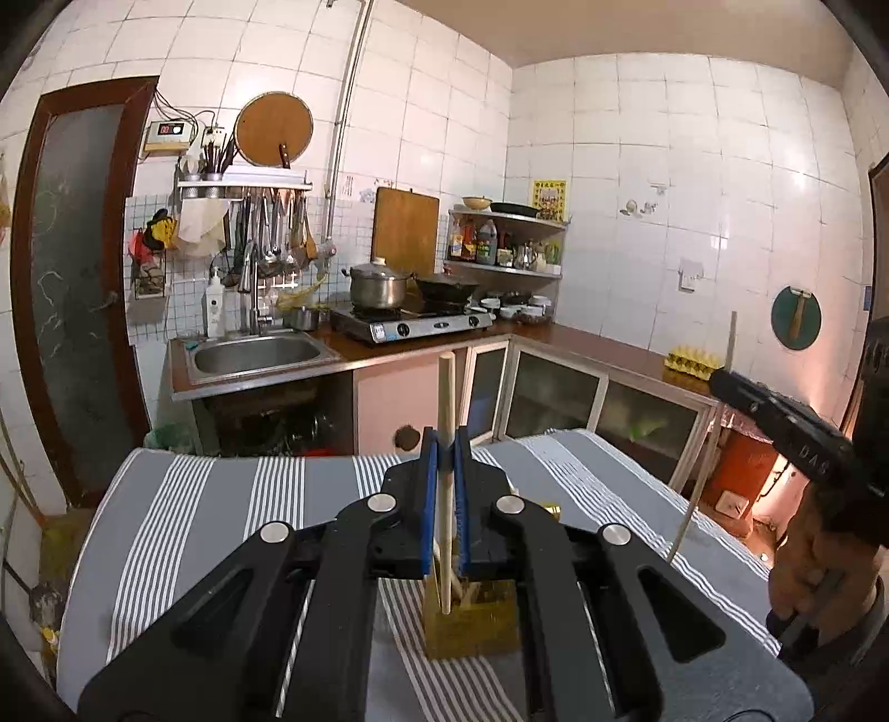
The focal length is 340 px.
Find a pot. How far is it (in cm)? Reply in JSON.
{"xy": [378, 289], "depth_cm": 133.6}
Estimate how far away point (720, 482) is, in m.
1.249
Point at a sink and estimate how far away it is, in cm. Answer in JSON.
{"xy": [256, 355], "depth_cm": 106.6}
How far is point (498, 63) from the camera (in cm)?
184.8
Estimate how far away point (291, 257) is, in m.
1.315
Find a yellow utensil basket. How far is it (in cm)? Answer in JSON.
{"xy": [473, 628], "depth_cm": 23.2}
